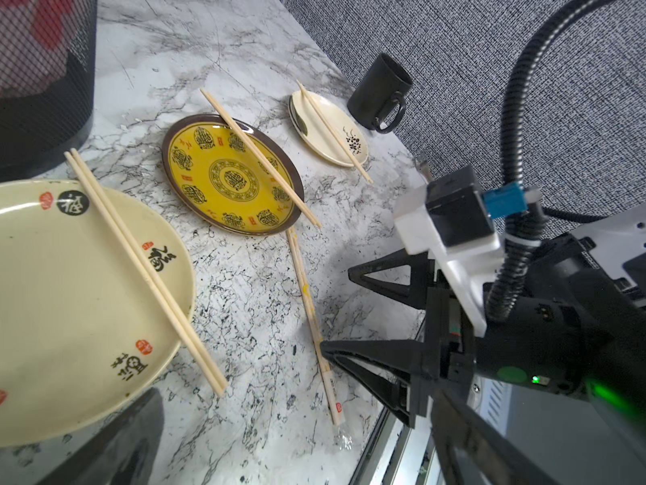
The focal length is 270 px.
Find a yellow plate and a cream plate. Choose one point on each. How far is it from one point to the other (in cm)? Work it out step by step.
Yellow plate: pixel (220, 180), depth ≈ 27.4 cm
Cream plate: pixel (37, 336), depth ≈ 15.2 cm
Gap across the image ≈ 13.0 cm
Depth gap = 27.4 - 15.2 = 12.2 cm
Distance = √(gap across the image² + depth gap²) = √(13.0² + 12.2²) = 17.8 cm
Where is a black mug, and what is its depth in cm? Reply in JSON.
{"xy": [384, 85], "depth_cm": 46.9}
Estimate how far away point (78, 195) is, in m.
0.19
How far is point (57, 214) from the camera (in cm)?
18.4
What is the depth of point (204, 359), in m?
0.17
